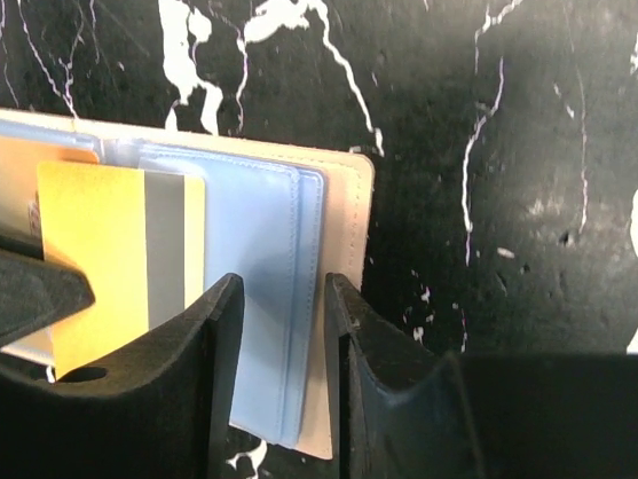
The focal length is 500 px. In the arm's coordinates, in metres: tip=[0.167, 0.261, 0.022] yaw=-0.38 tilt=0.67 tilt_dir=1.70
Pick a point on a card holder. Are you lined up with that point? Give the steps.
Card holder: at (264, 224)
Going straight down, the gripper lands at: (287, 278)
Error right in the picture ≈ -0.007 m
Error up in the picture ≈ 0.017 m
Picture right, in the arm's axes = (cos(yaw), sin(yaw)) = (cos(-0.38), sin(-0.38)) = (0.929, -0.371)
Picture up, in the arm's axes = (-sin(yaw), cos(yaw)) = (0.371, 0.929)
Move = error right × picture right + error up × picture up = -0.007 × (0.929, -0.371) + 0.017 × (0.371, 0.929) = (0.000, 0.018) m
Goal = tip + move = (0.167, 0.261) + (0.000, 0.018) = (0.167, 0.279) m
Distance to move = √(0.000² + 0.018²) = 0.018 m
Lined up (within 0.02 m)? 0.018 < 0.02, so yes
